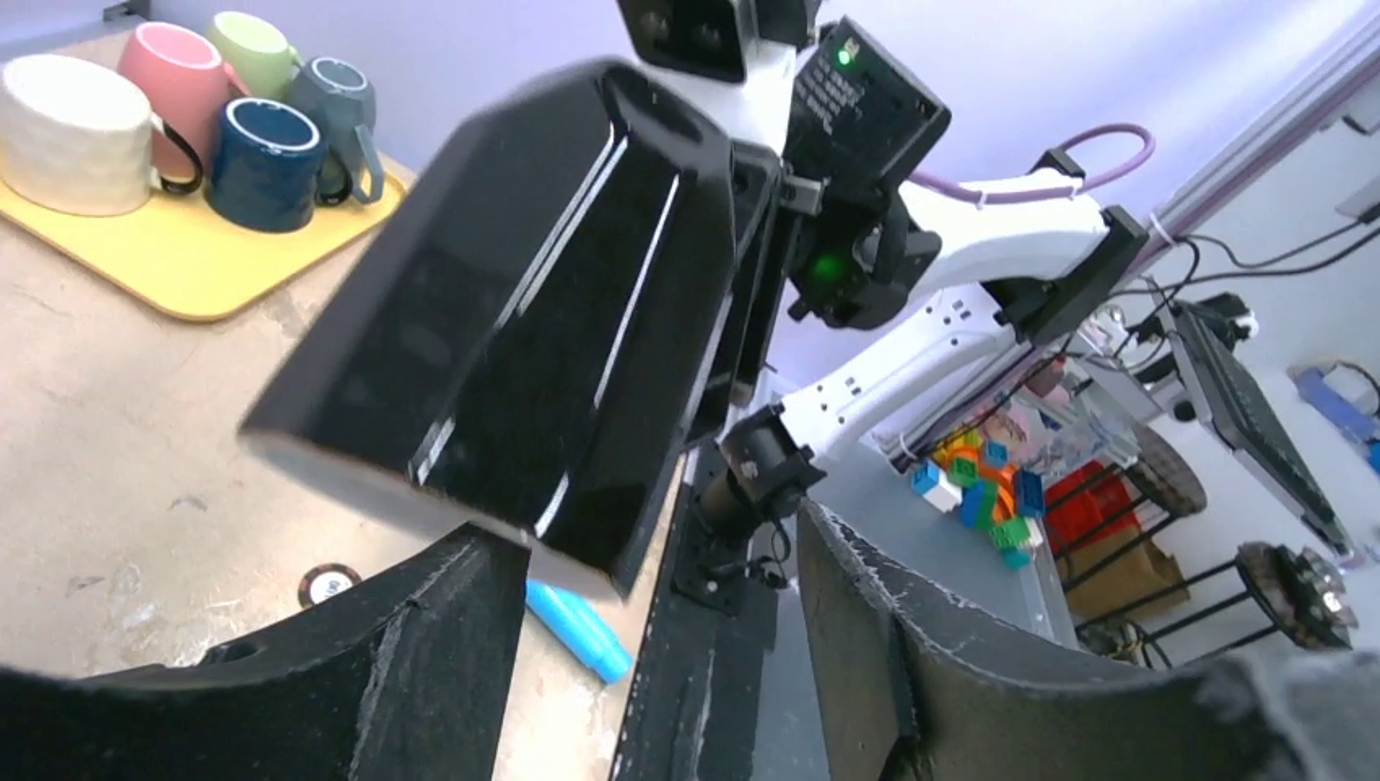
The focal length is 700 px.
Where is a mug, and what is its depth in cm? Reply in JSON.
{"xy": [78, 121], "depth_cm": 49.5}
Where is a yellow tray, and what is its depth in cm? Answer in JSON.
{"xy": [194, 264], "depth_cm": 56.9}
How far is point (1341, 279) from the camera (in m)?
2.230
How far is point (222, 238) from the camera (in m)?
0.602
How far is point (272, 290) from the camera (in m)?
0.597
